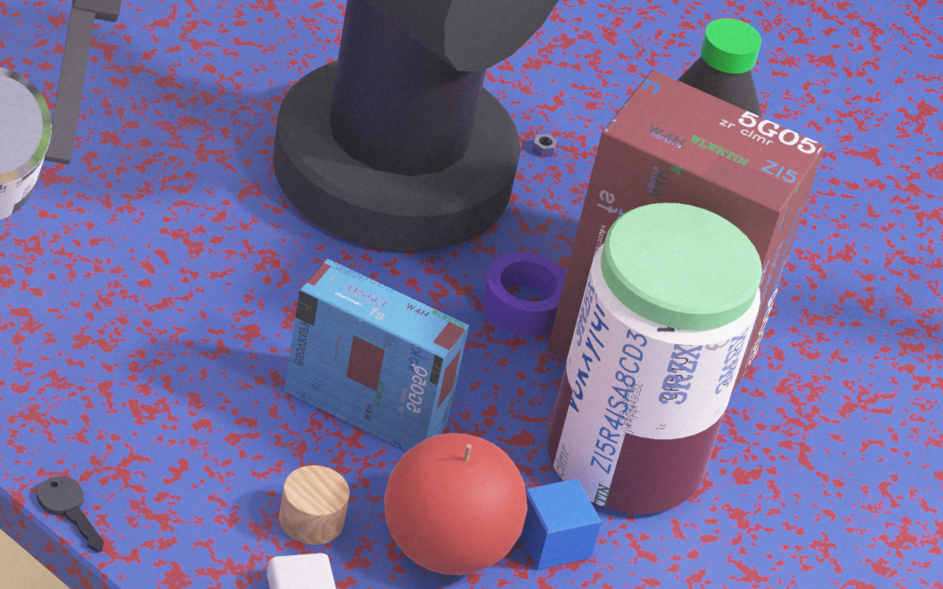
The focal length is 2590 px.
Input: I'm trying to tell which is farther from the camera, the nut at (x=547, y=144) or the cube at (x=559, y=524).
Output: the nut
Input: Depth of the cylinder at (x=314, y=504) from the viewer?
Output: approx. 4.2 ft
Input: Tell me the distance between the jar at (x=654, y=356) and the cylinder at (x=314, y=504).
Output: approx. 0.6 ft
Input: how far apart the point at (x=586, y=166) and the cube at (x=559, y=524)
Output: approx. 1.0 ft
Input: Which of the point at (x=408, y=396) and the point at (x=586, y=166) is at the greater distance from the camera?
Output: the point at (x=586, y=166)
